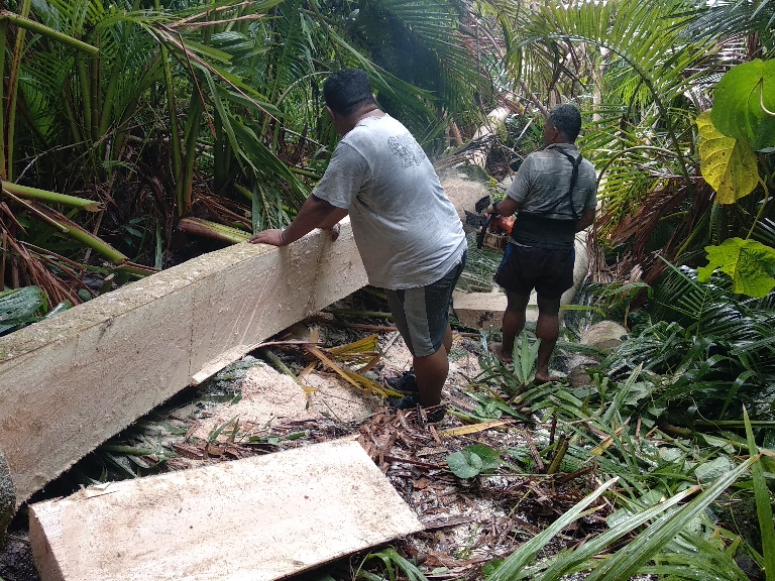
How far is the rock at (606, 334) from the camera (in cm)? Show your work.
Edge pixels: (580, 335), (626, 335)
Physical size: about 32.3 cm
Size in pixels = 626 - 580 = 46 px
Focal length: about 670 px
Depth = focal length * physical size / size in pixels = 670 * 32.3 / 46 = 470.5 cm
